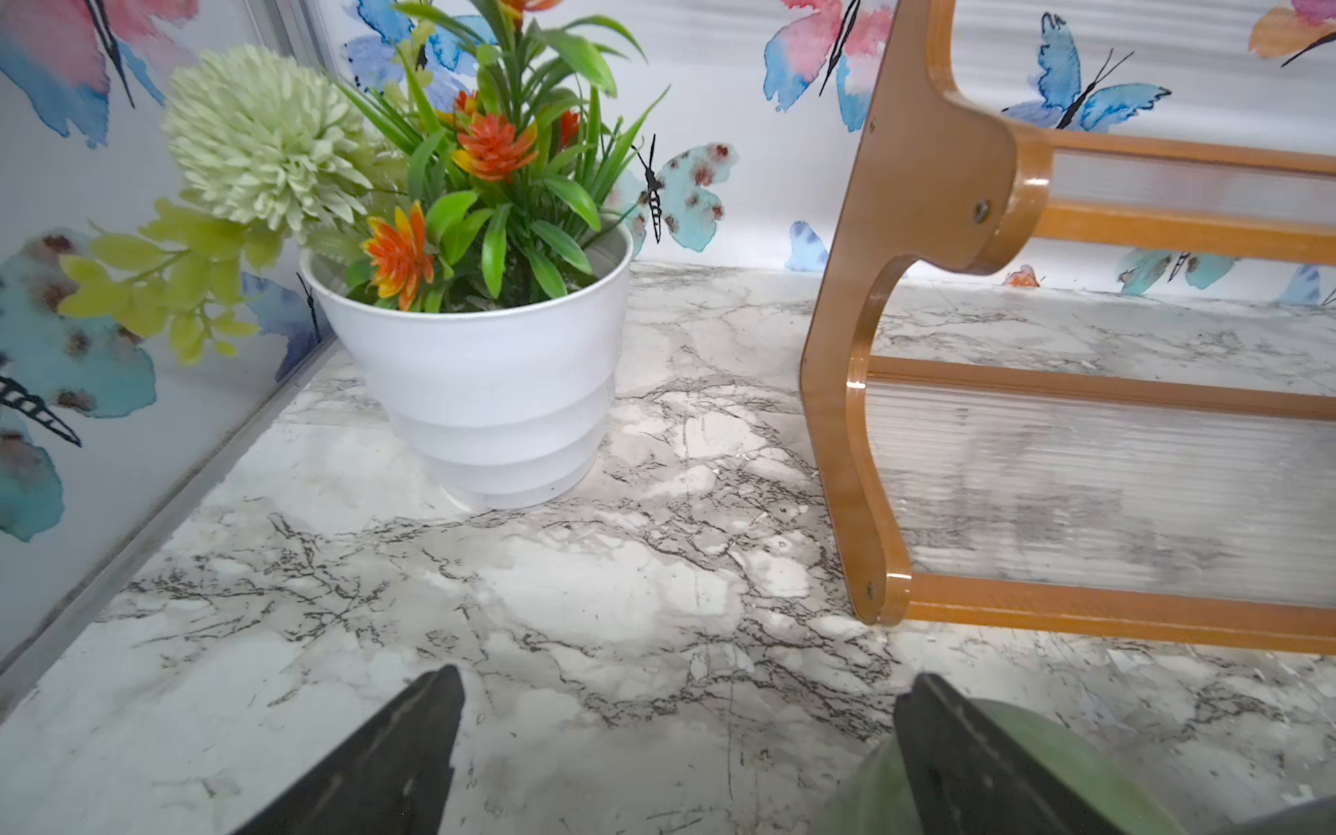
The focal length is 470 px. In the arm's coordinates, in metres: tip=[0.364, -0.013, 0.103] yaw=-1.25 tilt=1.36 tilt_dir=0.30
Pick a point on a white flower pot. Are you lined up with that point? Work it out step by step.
White flower pot: pixel (494, 387)
Going straight down, the gripper lands at: (657, 828)
Error right in the picture ~ -0.068 m
Error up in the picture ~ 0.104 m
Picture right, in the arm's axes = (cos(yaw), sin(yaw)) = (cos(-1.25), sin(-1.25)) = (0.315, -0.949)
Picture up, in the arm's axes = (-sin(yaw), cos(yaw)) = (0.949, 0.315)
Move = error right * picture right + error up * picture up = -0.068 * (0.315, -0.949) + 0.104 * (0.949, 0.315) = (0.077, 0.097) m
Goal = tip + move = (0.364, -0.013) + (0.077, 0.097) = (0.441, 0.084) m
Distance to move = sqrt(0.077**2 + 0.097**2) = 0.124 m
Lined up (within 0.02 m)? 0.124 >= 0.02, so no
